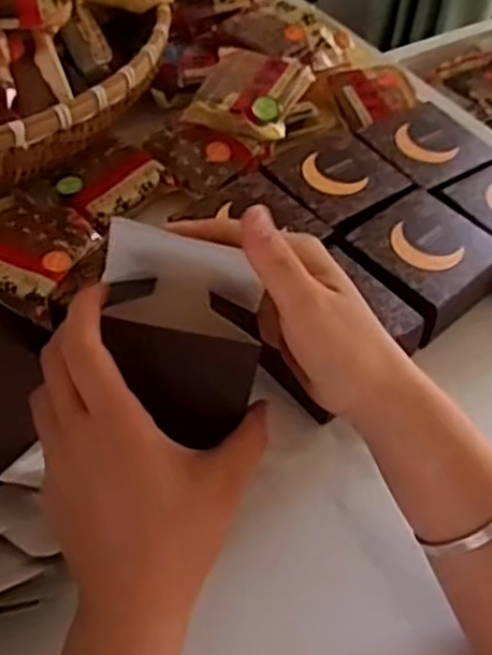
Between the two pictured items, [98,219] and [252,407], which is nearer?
[252,407]

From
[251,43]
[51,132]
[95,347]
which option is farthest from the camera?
[251,43]

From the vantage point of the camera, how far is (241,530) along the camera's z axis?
1.515ft

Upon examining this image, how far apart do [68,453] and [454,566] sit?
0.200m

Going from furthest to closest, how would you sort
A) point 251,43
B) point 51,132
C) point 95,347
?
1. point 251,43
2. point 51,132
3. point 95,347

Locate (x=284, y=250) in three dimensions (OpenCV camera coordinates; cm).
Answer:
(1.7, -3.6, 35.6)

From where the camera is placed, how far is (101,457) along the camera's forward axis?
1.169 ft

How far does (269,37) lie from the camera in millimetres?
679

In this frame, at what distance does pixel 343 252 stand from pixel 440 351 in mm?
117

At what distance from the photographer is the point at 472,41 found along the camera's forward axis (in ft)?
3.193

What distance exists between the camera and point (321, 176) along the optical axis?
0.587 m

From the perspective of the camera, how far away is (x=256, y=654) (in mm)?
422

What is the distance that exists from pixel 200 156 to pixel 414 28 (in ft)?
3.177

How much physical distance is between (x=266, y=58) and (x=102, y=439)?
0.406 meters

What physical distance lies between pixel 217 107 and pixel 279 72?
69 mm

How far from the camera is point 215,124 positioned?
62.2 centimetres

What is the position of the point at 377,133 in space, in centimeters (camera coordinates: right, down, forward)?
(10.6, -15.7, 62.1)

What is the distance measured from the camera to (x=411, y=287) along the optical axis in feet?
1.726

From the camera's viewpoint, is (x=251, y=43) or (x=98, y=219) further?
(x=251, y=43)

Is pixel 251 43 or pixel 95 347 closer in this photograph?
pixel 95 347

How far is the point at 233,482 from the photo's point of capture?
0.369 metres

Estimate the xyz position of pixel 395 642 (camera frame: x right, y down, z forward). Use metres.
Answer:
(0.079, 0.165, 0.436)

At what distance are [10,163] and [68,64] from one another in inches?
4.17
